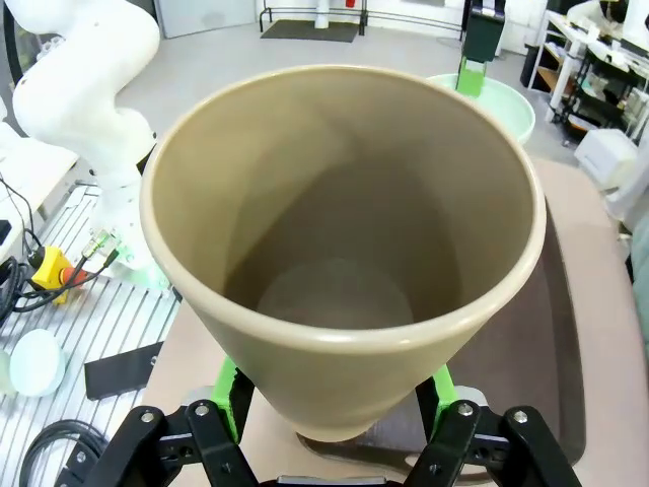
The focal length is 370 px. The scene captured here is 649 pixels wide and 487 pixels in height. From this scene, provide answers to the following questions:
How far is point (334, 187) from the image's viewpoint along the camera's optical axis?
0.14 metres

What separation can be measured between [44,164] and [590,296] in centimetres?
112.7

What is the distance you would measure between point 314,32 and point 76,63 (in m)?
3.38

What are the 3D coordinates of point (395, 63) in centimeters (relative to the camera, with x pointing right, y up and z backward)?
(54.8, 153.0, -269.3)

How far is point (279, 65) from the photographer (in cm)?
264.5

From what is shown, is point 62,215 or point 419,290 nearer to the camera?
point 419,290

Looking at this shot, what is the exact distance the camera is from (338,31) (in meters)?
3.13

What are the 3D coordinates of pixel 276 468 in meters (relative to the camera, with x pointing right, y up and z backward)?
(-0.047, -0.195, -0.289)

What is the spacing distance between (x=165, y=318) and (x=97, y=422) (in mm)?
201

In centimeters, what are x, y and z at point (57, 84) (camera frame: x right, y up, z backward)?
(-30.9, 19.0, -30.6)

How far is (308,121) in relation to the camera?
0.386 ft

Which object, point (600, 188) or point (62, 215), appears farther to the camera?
point (600, 188)

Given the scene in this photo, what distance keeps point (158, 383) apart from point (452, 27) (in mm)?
3905

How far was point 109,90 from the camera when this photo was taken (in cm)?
37.2

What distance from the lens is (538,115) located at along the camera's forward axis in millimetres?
2312

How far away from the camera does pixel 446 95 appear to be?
0.10m

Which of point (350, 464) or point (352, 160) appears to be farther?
point (350, 464)

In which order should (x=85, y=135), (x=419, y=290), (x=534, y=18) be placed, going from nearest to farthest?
1. (x=419, y=290)
2. (x=85, y=135)
3. (x=534, y=18)

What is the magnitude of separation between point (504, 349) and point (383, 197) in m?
0.30

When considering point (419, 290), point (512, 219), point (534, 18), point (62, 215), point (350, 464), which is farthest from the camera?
point (534, 18)

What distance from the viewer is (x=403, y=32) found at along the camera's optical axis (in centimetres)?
319.8

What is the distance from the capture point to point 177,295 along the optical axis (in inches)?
21.58

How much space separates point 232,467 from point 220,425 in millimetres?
16
